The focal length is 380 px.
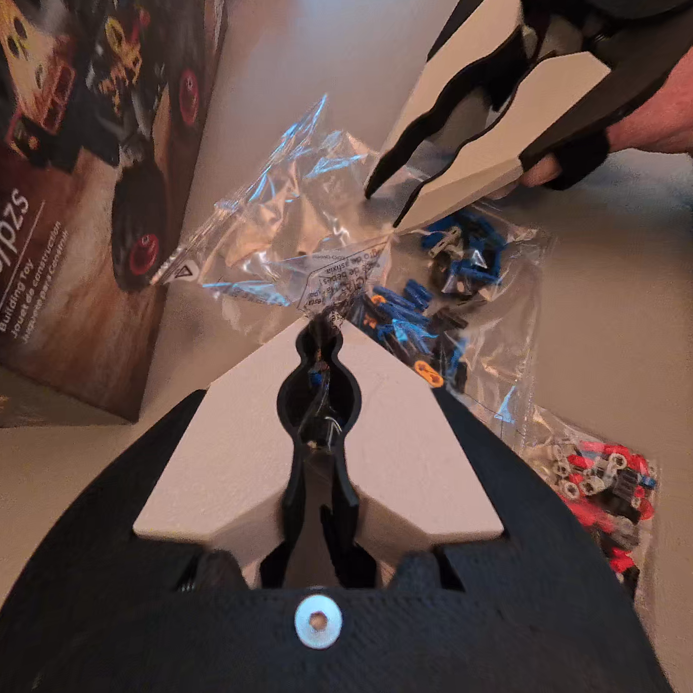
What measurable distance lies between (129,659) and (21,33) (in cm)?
10.6

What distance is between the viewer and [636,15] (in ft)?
0.497

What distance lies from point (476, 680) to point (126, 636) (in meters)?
0.042

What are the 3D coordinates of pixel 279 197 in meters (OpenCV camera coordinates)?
(-0.038, -0.082, 0.212)

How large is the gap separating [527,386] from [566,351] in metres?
0.035

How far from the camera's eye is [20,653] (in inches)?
1.81

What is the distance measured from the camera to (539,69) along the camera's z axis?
0.170 m

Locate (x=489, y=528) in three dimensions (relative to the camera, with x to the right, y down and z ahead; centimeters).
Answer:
(2.4, 3.1, 6.5)

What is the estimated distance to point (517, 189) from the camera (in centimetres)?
25.7

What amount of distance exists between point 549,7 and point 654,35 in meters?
0.048

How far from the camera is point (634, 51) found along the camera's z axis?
15.5 cm

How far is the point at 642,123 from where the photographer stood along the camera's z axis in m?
0.187

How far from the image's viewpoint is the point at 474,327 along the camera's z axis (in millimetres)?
215

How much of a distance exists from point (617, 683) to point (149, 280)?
170mm

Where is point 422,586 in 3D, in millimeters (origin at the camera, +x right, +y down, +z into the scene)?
(11, 35, 56)

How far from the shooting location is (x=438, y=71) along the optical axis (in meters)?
0.193

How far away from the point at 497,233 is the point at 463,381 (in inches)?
3.72

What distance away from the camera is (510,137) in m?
0.175
